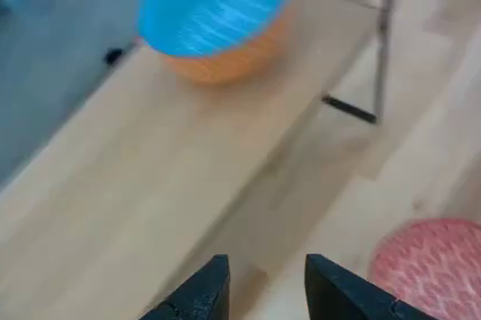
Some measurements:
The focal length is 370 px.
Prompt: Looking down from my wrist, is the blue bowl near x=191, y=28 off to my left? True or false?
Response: True.

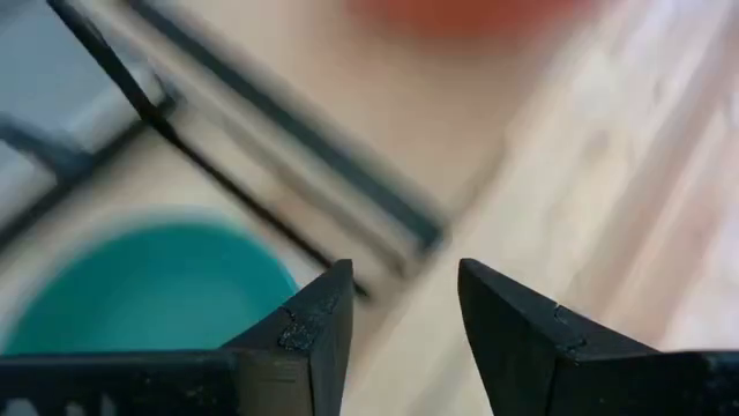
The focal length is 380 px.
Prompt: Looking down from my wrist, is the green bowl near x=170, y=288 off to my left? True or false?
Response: True.

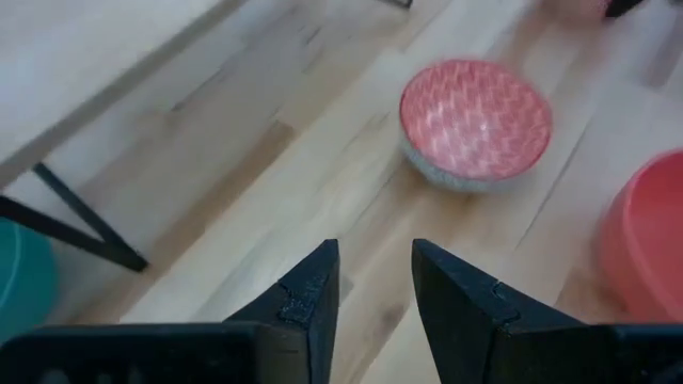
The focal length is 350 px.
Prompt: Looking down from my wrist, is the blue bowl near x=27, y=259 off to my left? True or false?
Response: True.

